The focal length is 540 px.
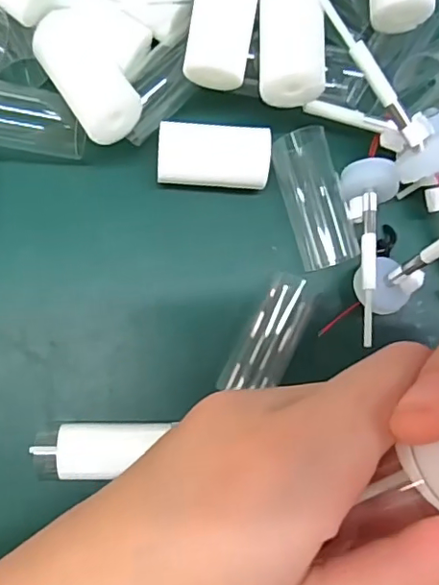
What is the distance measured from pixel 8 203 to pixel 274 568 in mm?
167

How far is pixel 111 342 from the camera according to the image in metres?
0.203

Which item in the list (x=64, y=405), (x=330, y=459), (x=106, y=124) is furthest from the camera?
(x=64, y=405)

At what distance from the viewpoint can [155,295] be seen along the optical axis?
8.16 inches

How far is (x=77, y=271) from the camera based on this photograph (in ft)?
0.670

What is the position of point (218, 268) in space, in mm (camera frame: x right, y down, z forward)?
(-1, -9, 211)

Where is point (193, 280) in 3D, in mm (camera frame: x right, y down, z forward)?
(-10, -4, 210)

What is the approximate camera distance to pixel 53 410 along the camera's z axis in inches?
7.81

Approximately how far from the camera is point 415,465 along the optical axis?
101 millimetres

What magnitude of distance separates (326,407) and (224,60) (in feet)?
0.428

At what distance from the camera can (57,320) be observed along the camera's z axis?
20.2 centimetres

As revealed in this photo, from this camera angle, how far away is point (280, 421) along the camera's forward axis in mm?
104

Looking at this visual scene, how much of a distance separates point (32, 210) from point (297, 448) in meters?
0.150

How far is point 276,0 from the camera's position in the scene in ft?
0.629

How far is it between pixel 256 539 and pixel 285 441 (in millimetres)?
19

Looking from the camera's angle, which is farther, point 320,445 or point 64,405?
point 64,405

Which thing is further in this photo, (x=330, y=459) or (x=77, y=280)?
(x=77, y=280)

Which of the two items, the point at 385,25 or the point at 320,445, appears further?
the point at 385,25

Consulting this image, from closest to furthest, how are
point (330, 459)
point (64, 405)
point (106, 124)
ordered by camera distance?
1. point (330, 459)
2. point (106, 124)
3. point (64, 405)

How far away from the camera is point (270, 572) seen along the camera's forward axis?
0.093 m

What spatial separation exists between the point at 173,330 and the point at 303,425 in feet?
0.358

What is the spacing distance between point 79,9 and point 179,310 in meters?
0.111

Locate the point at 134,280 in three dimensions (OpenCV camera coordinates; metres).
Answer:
(-0.033, -0.004, 0.207)
